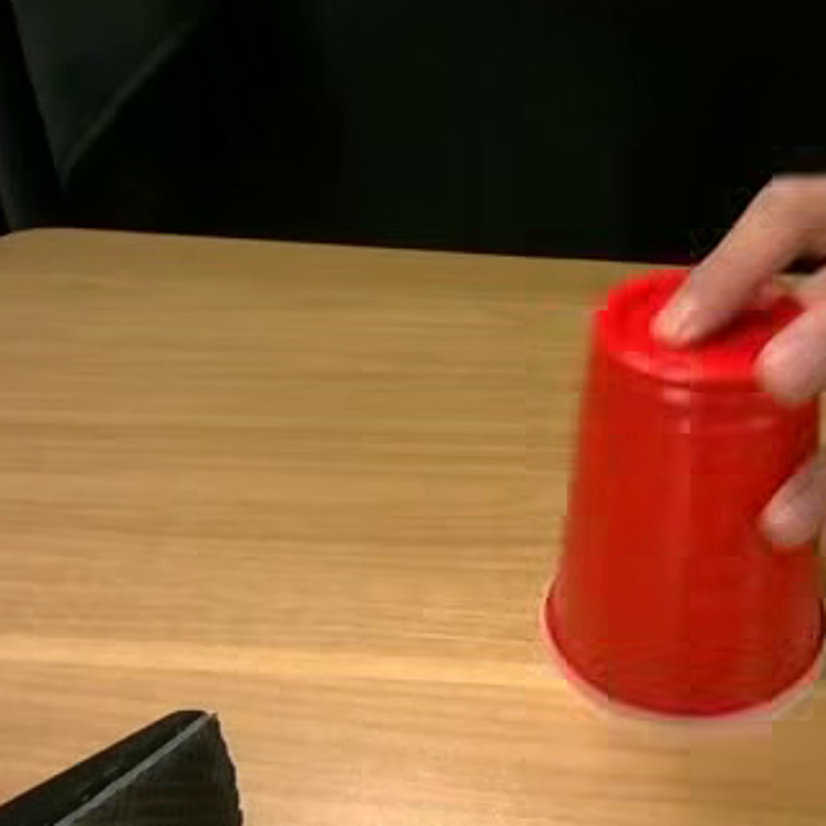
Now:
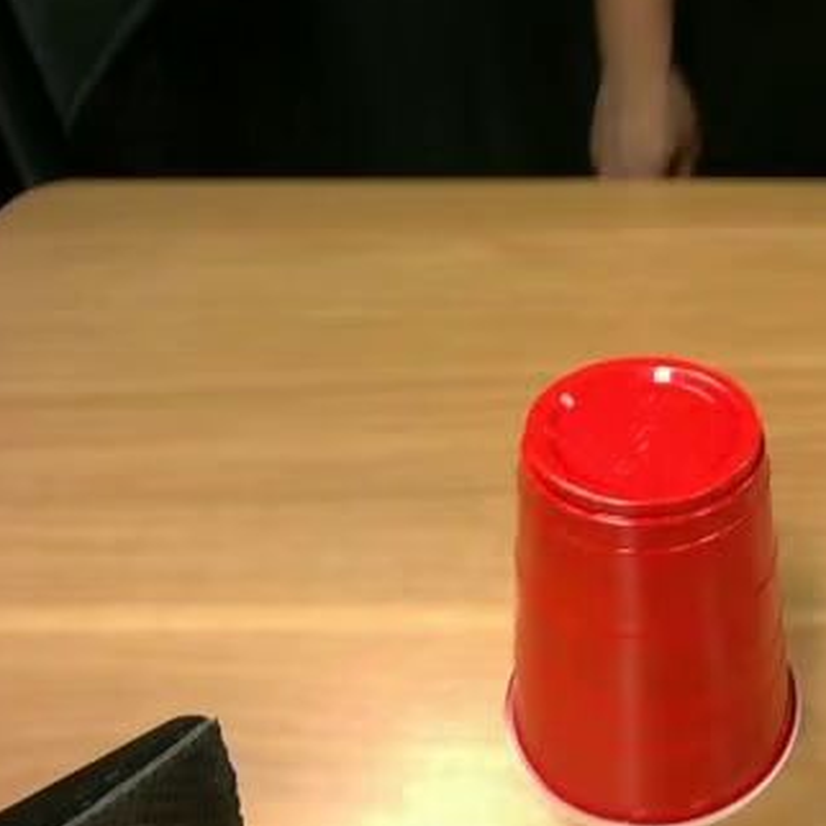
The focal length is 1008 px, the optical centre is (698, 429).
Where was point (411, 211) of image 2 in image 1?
[406, 277]
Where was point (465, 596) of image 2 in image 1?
[435, 648]
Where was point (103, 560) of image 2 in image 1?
[33, 587]
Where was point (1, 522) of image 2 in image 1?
out of view
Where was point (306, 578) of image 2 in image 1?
[259, 619]
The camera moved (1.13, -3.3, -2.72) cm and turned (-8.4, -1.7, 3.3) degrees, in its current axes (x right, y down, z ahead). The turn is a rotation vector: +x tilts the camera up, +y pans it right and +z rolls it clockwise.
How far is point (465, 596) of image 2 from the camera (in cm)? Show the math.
Same point in image 1: (435, 648)
Lens distortion: small
With the camera's turn undone = (435, 648) rotated by (8.4, 1.7, -3.3) degrees = (480, 509)
Shift in y = 509 − 596 = -87 px
Pixels from centre = 509 − 429 = 80 px
Depth = (focal length × move down − pixels from centre × move ahead) ÷ shift = (1008 × (-3.3) − 80 × (-2.72)) ÷ (-87) = (-3326.4 − (-217.6)) ÷ (-87) = -3108.8 ÷ (-87) = 35.7 cm
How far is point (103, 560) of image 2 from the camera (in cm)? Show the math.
Same point in image 1: (33, 587)
Lens distortion: too large to triangulate
Depth by eye ≈ 37.2 cm
